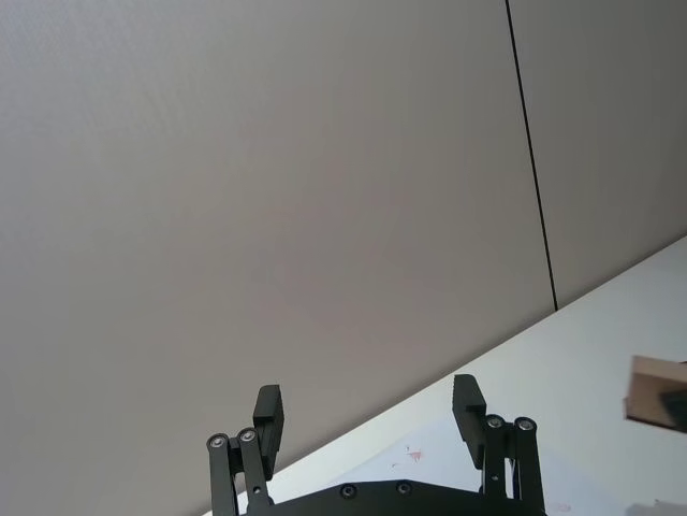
d(the surface at (412,26), the surface at (174,157)): 27.8cm
the surface at (221,310) depth estimate: 40.7cm
depth of the surface at (612,483): 30.7cm
the surface at (412,26) range from camera: 43.8cm
camera-to-surface at (275,380) distance: 44.2cm
Euclidean distance the surface at (354,358) to the surface at (221,310): 16.0cm
